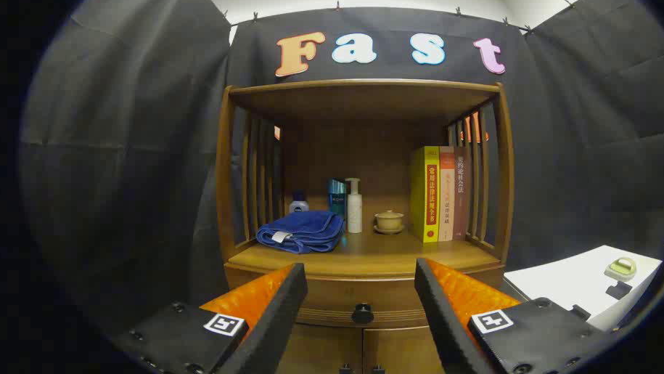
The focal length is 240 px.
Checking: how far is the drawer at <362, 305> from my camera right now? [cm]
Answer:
38.1 cm
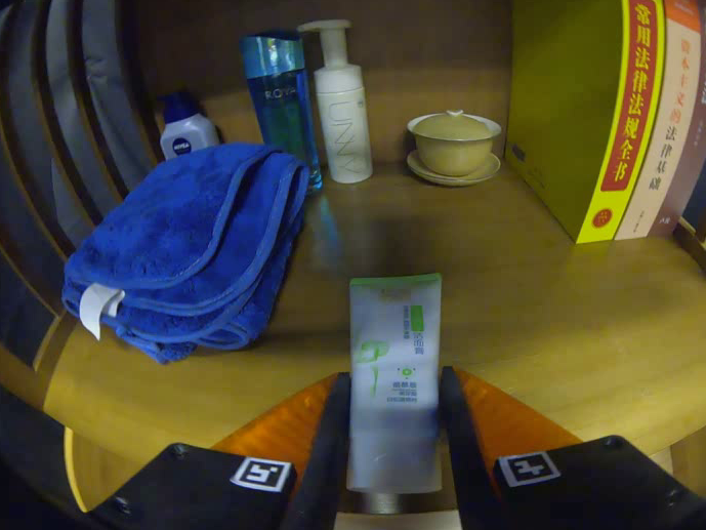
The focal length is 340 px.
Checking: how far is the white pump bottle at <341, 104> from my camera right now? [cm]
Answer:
26.0 cm
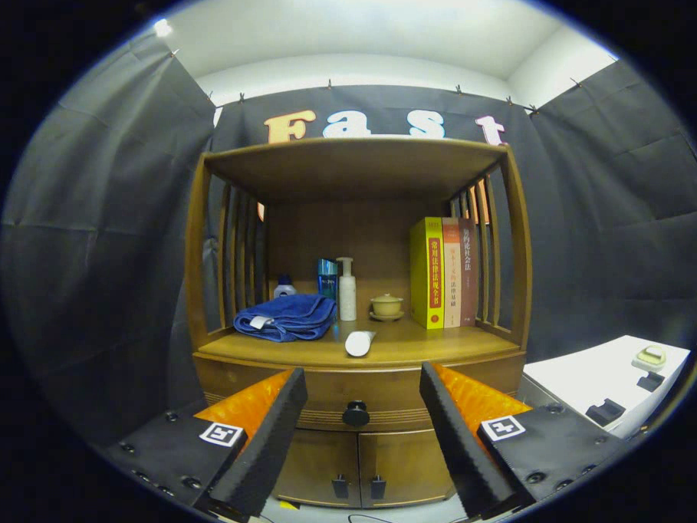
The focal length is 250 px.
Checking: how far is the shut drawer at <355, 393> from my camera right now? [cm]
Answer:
31.8 cm
